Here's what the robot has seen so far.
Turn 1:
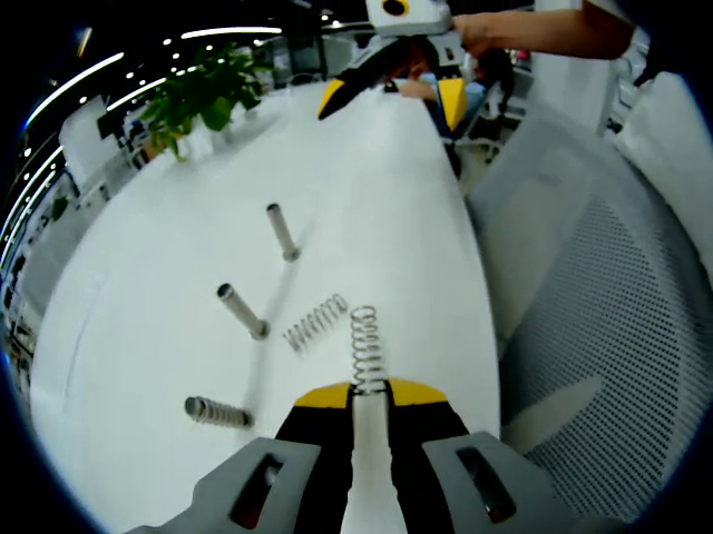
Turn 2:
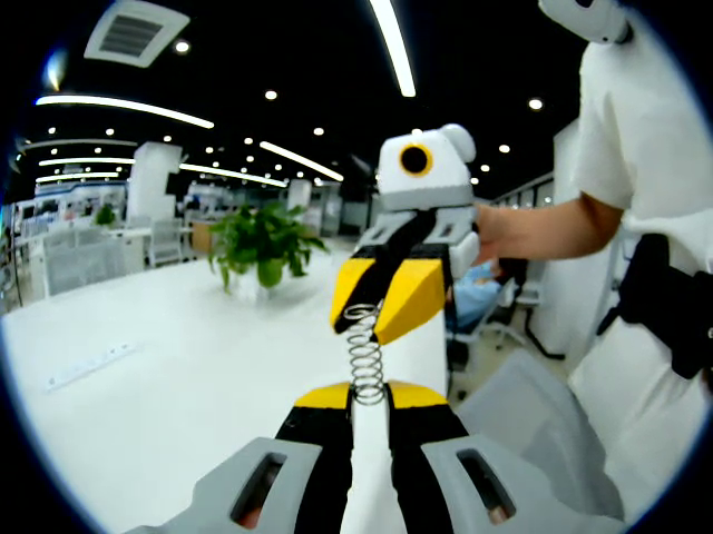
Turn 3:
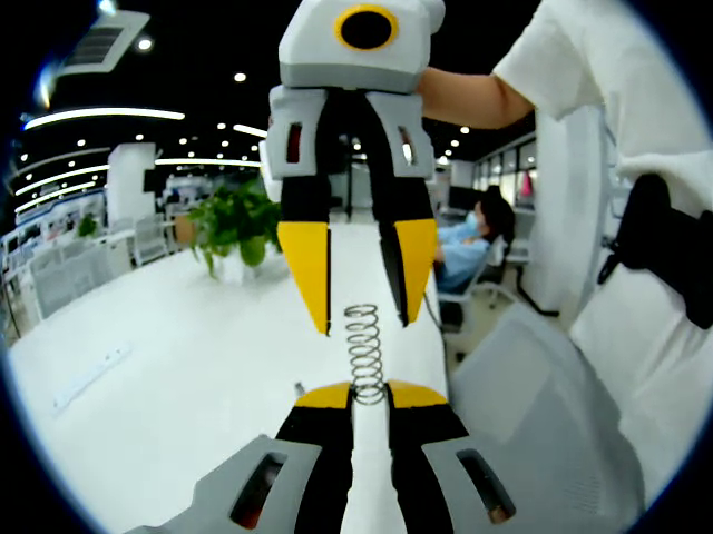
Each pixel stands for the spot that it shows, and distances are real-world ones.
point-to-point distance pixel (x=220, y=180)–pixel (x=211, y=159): 0.806 metres
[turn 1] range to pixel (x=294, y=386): 0.146 metres
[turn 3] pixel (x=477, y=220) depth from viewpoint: 0.994 metres
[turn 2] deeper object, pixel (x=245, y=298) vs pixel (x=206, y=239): pixel (x=206, y=239)
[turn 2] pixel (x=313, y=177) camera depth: 5.450 metres
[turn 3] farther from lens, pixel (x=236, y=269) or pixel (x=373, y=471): pixel (x=236, y=269)
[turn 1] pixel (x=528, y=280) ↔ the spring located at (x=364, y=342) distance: 0.155 metres
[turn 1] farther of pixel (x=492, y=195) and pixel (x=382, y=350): pixel (x=492, y=195)
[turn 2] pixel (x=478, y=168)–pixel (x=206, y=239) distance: 5.956 metres
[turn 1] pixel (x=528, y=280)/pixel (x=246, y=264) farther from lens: pixel (x=246, y=264)
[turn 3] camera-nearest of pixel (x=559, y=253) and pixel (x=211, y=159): pixel (x=559, y=253)
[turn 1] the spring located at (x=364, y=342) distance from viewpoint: 0.164 metres
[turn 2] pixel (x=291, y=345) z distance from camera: 0.468 metres
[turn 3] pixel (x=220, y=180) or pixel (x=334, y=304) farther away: pixel (x=220, y=180)
